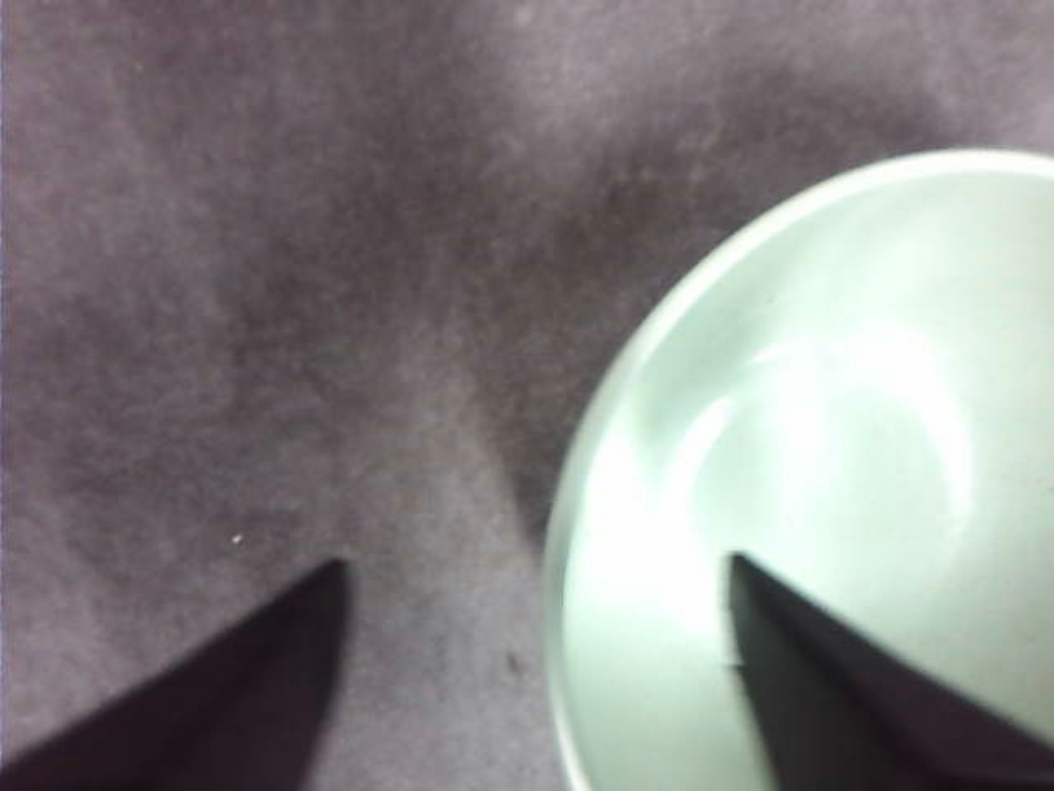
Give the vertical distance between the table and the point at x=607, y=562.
0.9 in

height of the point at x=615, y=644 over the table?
1.1 in

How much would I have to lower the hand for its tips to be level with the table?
1.5 in

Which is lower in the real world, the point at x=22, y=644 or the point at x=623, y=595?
The point at x=22, y=644

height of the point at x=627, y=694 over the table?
1.2 in

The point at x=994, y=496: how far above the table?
0.6 in

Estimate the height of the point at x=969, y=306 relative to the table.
1.0 in

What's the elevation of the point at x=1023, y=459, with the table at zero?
0.8 in

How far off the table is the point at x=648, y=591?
0.6 in

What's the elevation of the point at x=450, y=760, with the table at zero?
0.0 in

